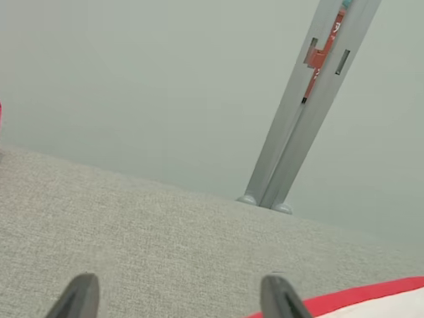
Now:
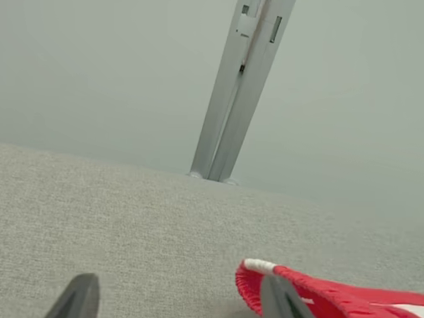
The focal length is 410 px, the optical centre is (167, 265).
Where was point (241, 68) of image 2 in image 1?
[303, 100]
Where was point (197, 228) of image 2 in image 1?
[271, 263]
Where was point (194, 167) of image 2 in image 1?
[248, 192]
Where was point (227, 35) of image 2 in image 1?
[293, 67]
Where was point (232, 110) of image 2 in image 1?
[292, 138]
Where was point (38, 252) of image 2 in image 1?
[126, 280]
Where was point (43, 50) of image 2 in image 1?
[113, 73]
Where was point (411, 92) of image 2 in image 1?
out of view
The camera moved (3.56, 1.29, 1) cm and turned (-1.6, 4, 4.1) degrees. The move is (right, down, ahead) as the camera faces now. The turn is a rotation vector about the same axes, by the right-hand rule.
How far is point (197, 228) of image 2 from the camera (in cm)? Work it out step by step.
In image 1: (271, 263)
Lens distortion: small
Without the rotation = (271, 263) rotated by (1.6, -4, -4.1) degrees = (240, 245)
Parallax in x = 240 - 197 = 43 px
Pixels from centre = 240 - 167 = 73 px
Depth = (focal length * move right - pixels from centre * move ahead) / parallax = (410 * 3.56 - 73 * 1) / 43 = (1459.6 - 73) / 43 = 1386.6 / 43 = 32.2 cm
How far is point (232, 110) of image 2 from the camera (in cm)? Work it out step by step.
In image 1: (292, 138)
Lens distortion: small
Without the rotation = (292, 138) rotated by (1.6, -4, -4.1) degrees = (253, 120)
Parallax in x = 253 - 232 = 21 px
Pixels from centre = 253 - 167 = 86 px
Depth = (focal length * move right - pixels from centre * move ahead) / parallax = (410 * 3.56 - 86 * 1) / 21 = (1459.6 - 86) / 21 = 1373.6 / 21 = 65.4 cm
